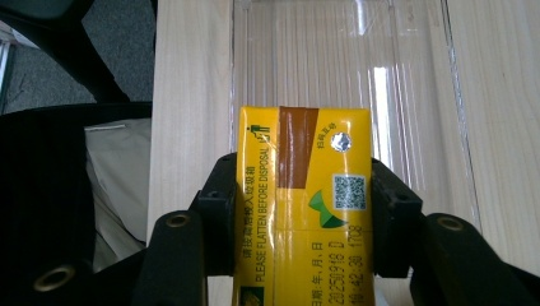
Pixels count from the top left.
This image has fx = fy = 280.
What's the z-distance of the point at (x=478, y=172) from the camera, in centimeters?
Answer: 25.1 cm
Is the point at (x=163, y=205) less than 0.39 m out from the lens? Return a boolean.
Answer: true
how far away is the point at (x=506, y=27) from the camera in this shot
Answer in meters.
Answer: 0.281 m
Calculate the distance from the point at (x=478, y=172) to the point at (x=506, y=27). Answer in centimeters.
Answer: 15.7 cm
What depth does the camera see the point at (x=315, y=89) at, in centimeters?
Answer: 26.9 cm
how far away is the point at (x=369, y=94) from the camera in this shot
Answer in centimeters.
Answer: 26.7 cm
